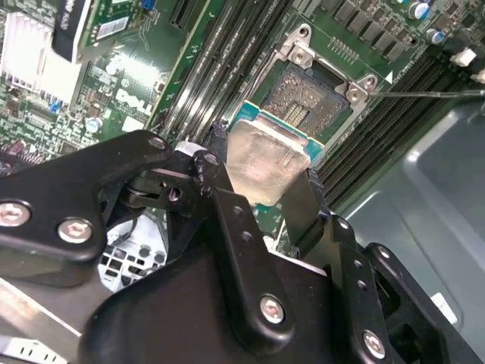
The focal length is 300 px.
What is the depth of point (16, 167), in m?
0.233
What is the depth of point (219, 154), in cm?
12.5
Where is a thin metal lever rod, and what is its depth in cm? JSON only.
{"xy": [428, 93], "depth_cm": 19.9}
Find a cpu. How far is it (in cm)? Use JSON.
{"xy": [261, 155], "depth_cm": 14.5}
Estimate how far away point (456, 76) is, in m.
0.191
